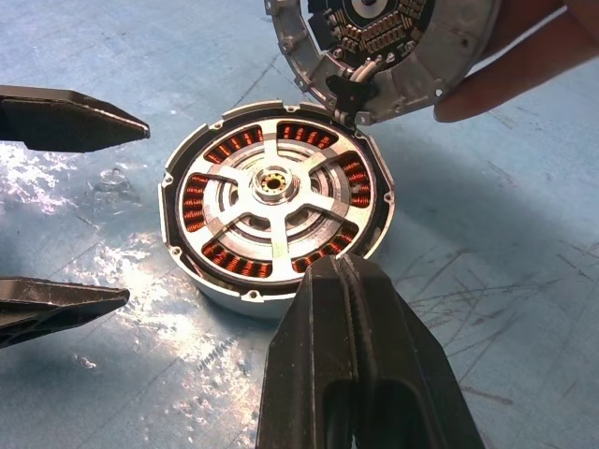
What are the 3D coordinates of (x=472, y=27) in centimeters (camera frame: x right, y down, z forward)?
(4.9, -5.6, 10.4)

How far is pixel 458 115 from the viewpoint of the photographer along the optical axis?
0.453 feet

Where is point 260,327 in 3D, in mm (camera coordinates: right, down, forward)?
(-15, 44, 156)

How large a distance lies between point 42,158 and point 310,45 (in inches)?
6.31

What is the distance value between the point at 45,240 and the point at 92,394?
0.263 feet

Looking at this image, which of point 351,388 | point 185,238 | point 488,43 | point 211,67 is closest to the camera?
point 351,388

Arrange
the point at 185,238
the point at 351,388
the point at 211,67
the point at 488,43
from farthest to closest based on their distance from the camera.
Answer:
the point at 211,67 > the point at 185,238 > the point at 488,43 > the point at 351,388

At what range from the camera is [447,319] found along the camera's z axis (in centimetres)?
15.9

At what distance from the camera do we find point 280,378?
63 millimetres

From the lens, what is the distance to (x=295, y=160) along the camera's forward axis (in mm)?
164

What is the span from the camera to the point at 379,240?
0.470 feet

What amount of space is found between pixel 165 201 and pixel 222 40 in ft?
0.561

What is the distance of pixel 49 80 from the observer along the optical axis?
23.8cm

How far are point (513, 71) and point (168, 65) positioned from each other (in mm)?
216

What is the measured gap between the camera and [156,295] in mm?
164

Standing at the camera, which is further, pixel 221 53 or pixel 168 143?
pixel 221 53

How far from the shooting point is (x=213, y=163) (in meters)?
0.164

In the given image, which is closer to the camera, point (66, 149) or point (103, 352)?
point (103, 352)

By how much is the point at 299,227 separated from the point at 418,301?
63mm

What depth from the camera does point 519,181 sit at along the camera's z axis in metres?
0.204

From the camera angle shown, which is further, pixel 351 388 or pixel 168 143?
pixel 168 143

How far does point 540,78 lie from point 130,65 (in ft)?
0.793

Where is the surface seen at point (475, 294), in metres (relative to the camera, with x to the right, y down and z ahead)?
(0.080, 0.032, 0.166)
